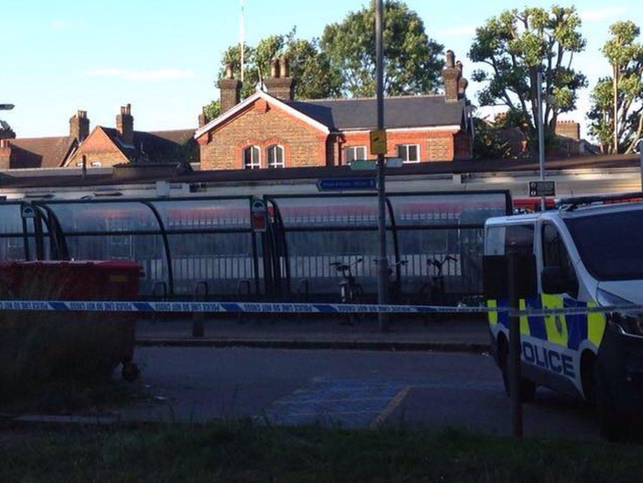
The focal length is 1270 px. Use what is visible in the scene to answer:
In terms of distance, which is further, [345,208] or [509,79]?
[509,79]

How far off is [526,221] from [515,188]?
28.0 meters

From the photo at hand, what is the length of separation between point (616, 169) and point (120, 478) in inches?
1414

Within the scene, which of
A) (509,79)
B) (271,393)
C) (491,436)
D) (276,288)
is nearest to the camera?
(491,436)

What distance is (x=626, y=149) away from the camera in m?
74.1

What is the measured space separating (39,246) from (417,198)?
8.23 m

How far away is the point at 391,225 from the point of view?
2636 centimetres

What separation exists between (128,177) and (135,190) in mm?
5273

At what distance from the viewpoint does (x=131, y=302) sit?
13.1 meters

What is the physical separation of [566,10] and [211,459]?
69.8 metres

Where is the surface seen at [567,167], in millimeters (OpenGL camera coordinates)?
(8134, 2444, -42914)

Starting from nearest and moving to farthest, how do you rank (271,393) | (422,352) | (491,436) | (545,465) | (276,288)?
(545,465), (491,436), (271,393), (422,352), (276,288)

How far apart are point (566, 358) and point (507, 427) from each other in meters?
0.75

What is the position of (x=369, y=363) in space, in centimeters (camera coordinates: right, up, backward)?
(65, -167, -1753)

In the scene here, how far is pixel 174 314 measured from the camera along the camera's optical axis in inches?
1049

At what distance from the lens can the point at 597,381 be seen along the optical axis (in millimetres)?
9728

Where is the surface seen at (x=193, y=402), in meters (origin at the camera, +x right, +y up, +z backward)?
(-1.26, -1.58, -12.44)

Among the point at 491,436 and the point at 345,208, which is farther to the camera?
the point at 345,208

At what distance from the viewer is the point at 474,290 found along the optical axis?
26042mm

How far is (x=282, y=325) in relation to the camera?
81.5ft

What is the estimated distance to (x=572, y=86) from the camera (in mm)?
74481

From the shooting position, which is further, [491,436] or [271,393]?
[271,393]

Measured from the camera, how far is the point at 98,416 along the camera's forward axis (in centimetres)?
1045
